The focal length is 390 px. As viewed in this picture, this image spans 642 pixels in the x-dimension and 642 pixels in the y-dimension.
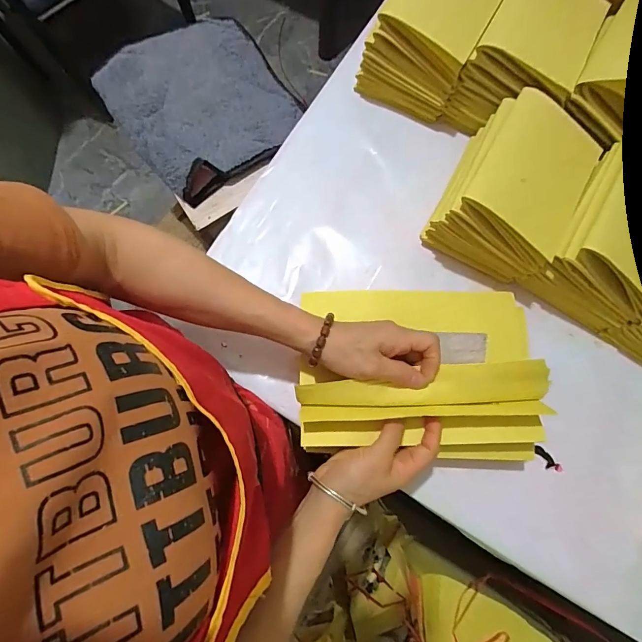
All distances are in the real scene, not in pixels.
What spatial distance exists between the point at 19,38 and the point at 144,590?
202.0 centimetres

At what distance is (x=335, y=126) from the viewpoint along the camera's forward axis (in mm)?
532

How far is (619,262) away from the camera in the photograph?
0.368m

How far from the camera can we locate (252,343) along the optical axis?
0.463 m

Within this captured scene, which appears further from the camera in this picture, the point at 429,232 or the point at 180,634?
the point at 429,232

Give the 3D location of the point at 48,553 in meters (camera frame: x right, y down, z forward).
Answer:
(-0.098, 0.084, 0.140)

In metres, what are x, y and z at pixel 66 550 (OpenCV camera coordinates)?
(-0.095, 0.086, 0.146)

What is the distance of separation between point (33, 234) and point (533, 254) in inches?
16.55

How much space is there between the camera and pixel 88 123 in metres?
1.616

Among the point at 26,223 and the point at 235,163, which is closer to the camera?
the point at 26,223

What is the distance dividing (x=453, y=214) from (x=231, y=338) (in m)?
0.284

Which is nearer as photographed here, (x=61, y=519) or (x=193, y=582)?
(x=61, y=519)

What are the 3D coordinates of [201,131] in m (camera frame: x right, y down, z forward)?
(-0.227, -0.360, 0.740)

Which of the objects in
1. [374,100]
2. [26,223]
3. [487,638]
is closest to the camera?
[26,223]

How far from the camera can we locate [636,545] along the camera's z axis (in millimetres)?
417

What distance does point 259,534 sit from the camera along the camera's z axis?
295mm

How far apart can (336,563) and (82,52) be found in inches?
82.21

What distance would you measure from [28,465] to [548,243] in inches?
17.03

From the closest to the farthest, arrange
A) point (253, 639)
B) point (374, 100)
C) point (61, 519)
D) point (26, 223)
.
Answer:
point (61, 519)
point (26, 223)
point (253, 639)
point (374, 100)

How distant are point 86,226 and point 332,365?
0.223 m

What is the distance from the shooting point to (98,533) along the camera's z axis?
155 mm

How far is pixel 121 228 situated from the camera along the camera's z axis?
30.6cm

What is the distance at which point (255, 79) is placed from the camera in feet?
2.564
